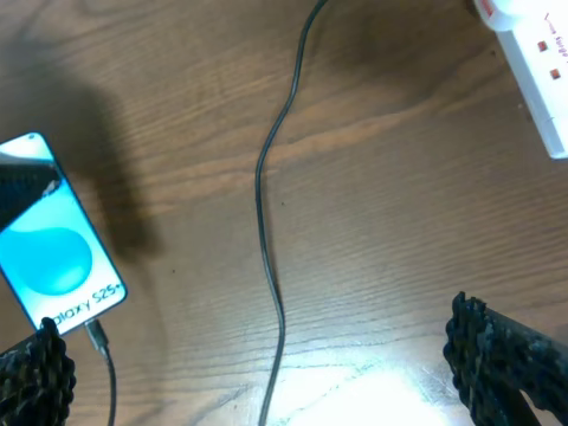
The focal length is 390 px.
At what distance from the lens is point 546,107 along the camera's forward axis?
0.952ft

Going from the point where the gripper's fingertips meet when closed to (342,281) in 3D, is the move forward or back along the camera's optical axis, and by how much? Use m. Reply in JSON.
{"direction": "forward", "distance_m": 0.241}

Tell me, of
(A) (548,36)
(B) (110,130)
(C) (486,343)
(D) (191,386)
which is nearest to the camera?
(C) (486,343)

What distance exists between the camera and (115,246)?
37.9 centimetres

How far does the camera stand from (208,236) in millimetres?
360

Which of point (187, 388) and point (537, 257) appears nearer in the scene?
point (537, 257)

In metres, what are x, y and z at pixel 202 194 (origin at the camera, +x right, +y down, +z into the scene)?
(-0.078, -0.018, 0.363)

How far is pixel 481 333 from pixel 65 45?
473mm

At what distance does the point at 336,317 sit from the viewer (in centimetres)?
33.5

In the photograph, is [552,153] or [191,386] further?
[191,386]

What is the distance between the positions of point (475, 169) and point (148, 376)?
13.71 inches

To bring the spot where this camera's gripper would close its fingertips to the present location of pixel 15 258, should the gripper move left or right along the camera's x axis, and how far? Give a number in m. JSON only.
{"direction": "left", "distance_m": 0.195}

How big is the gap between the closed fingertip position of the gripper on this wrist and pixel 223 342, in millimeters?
277

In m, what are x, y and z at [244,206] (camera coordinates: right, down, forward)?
(-0.038, -0.006, 0.354)

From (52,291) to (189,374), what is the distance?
0.150 metres

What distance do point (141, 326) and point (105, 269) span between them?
0.312ft

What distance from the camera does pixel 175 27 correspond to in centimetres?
37.5

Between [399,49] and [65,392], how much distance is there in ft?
1.116

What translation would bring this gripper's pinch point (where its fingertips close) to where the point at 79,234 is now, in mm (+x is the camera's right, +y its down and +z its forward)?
(-155, -17, 201)

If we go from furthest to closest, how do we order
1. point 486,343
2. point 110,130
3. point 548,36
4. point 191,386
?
point 110,130 → point 191,386 → point 548,36 → point 486,343

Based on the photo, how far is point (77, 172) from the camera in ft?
1.282

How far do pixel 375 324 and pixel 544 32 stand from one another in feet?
0.818

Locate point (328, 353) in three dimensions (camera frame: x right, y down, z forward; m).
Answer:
(0.037, 0.120, 0.335)

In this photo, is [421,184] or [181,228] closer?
[421,184]

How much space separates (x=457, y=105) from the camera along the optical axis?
1.064 feet

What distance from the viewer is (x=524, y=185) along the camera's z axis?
0.313 metres

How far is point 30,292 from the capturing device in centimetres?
27.6
